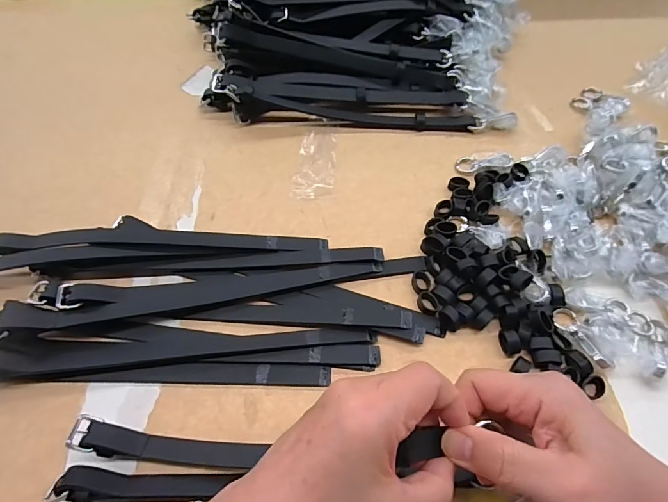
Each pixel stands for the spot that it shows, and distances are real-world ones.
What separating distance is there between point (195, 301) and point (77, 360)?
9.7 centimetres

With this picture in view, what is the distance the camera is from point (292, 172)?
0.418 m

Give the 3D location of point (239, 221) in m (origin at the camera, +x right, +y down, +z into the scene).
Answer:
(-0.093, -0.029, 0.386)

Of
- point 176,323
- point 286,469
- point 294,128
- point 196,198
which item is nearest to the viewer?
point 286,469

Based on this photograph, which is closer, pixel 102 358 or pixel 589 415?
pixel 589 415

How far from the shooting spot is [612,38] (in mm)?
561

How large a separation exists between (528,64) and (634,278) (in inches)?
12.68

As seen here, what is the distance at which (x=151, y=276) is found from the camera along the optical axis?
35.6 centimetres

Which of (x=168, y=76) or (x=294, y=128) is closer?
(x=294, y=128)

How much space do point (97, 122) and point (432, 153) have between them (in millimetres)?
402

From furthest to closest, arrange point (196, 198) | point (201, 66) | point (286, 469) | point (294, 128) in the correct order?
point (201, 66)
point (294, 128)
point (196, 198)
point (286, 469)

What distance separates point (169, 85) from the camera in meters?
0.513

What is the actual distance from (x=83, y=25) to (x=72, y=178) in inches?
13.70

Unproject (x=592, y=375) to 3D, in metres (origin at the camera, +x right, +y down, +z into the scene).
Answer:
(0.198, 0.095, 0.298)

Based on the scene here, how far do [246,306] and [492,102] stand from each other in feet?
1.171

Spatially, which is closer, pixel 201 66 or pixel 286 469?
pixel 286 469

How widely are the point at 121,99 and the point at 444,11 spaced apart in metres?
0.423

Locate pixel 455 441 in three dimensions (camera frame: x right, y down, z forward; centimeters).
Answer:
(6.7, 10.6, 21.6)

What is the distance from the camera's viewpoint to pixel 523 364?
302 mm

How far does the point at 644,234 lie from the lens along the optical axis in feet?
1.162

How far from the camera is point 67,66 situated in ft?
1.869

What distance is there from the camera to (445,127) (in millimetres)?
451

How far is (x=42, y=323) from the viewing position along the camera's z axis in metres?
0.300
